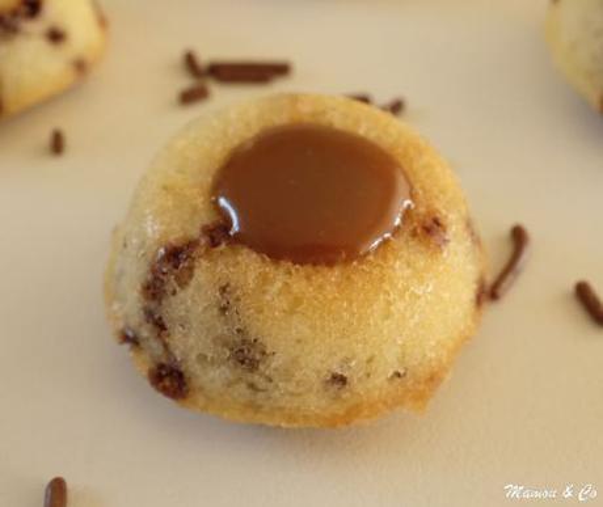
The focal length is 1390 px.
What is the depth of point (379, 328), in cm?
15.2
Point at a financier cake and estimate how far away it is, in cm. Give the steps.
Location: (295, 265)
Endpoints: (106, 275), (481, 254)
Span in the image = √((481 - 106)² + (275 - 254)²) = 376 px
Physical span ≈ 4.1 cm
Depth = focal length · physical span / span in the image = 1390 · 4.1 / 376 = 15.2 cm
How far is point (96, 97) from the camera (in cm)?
19.9
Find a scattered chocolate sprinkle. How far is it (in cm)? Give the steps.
Location: (248, 71)
Endpoints: (207, 71), (290, 70)
Span in the image = √((290 - 207)² + (71 - 70)²) = 83 px
Physical span ≈ 1.2 cm
Depth = focal length · physical span / span in the image = 1390 · 1.2 / 83 = 20.1 cm
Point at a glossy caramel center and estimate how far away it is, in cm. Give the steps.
Location: (312, 194)
Endpoints: (213, 189), (409, 199)
Span in the image = √((409 - 213)² + (199 - 189)²) = 196 px
Physical span ≈ 2.2 cm
Depth = focal length · physical span / span in the image = 1390 · 2.2 / 196 = 15.6 cm
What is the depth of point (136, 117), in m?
0.196
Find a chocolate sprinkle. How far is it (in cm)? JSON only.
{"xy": [511, 263], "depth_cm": 17.4}
